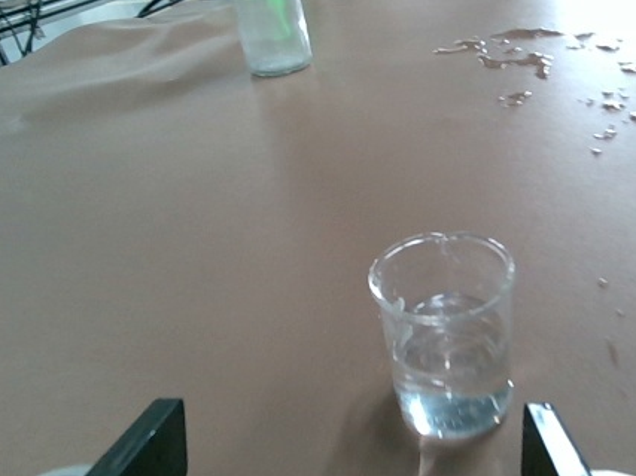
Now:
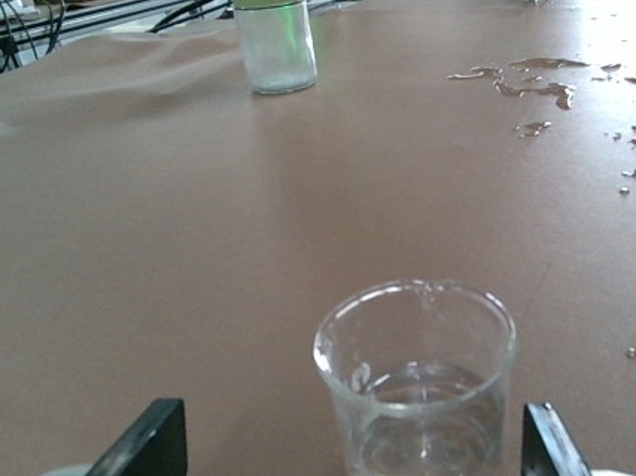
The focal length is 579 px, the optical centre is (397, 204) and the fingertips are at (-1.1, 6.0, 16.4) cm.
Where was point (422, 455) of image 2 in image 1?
[447, 359]
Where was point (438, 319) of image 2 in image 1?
[454, 261]
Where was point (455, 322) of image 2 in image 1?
[466, 262]
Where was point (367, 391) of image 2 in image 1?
[409, 310]
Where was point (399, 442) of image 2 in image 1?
[432, 348]
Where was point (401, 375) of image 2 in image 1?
[428, 305]
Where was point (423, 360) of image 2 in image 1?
[444, 293]
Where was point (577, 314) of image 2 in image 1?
[559, 256]
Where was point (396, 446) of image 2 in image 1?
[430, 351]
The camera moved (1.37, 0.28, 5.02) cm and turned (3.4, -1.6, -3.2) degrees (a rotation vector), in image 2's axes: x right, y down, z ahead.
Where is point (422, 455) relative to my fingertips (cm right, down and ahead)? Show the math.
In image 1: (447, 359)
Lens distortion: small
With the camera's turn undone = (447, 359) rotated by (-3.4, 1.6, 3.2) degrees = (454, 400)
Disparity in y = 400 - 455 = -55 px
Pixels from centre = 400 - 204 = 196 px
Depth = (focal length * move down - pixels from centre * move ahead) / disparity = (579 * 0.28 - 196 * 5.02) / (-55) = (162.12 - 983.92) / (-55) = -821.8 / (-55) = 14.9 cm
Right of the camera = (x - centre x) * depth / focal length = (422 - 397) * 14.9 / 579 = 0.6 cm
Down from the camera = (y - centre y) * depth / focal length = (455 - 204) * 14.9 / 579 = 6.5 cm
Offset = (right, down, depth) - fingertips = (0.6, 6.5, 14.9) - (-1.1, 6.0, 16.4) = (1.7, 0.5, -1.5) cm
Between the fingers? yes
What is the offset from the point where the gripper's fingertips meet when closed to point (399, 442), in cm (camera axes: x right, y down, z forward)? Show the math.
In image 1: (432, 348)
Lens distortion: small
With the camera's turn undone = (432, 348) rotated by (-3.4, 1.6, 3.2) degrees = (440, 388)
Disparity in y = 388 - 442 = -54 px
Pixels from centre = 388 - 204 = 184 px
Depth = (focal length * move down - pixels from centre * move ahead) / disparity = (579 * 0.28 - 184 * 5.02) / (-54) = (162.12 - 923.68) / (-54) = -761.56 / (-54) = 14.1 cm
Right of the camera = (x - centre x) * depth / focal length = (399 - 397) * 14.1 / 579 = 0.0 cm
Down from the camera = (y - centre y) * depth / focal length = (442 - 204) * 14.1 / 579 = 5.8 cm
Offset = (right, down, depth) - fingertips = (0.0, 5.8, 14.1) - (-1.1, 6.0, 16.4) = (1.1, -0.2, -2.3) cm
Between the fingers? yes
